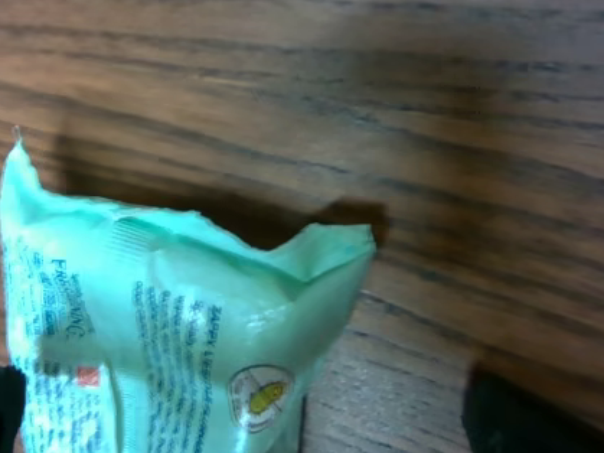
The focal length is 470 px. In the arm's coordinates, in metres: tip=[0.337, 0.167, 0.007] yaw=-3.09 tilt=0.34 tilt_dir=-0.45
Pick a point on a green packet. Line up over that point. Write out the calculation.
Green packet: at (175, 325)
Spot straight below the gripper: (245, 394)
Error right in the picture: about -0.010 m
Error up in the picture: about 0.020 m
Picture right, in the arm's axes = (cos(yaw), sin(yaw)) = (cos(-3.09), sin(-3.09)) = (-0.999, -0.052)
Picture up, in the arm's axes = (-sin(yaw), cos(yaw)) = (0.052, -0.999)
Move = error right * picture right + error up * picture up = -0.010 * (-0.999, -0.052) + 0.020 * (0.052, -0.999) = (0.011, -0.019) m
Goal = tip + move = (0.337, 0.167) + (0.011, -0.019) = (0.348, 0.148) m
Distance to move = sqrt(0.011^2 + (-0.019)^2) = 0.022 m
Already lined up (within 0.02 m)? 0.022 >= 0.02, so no
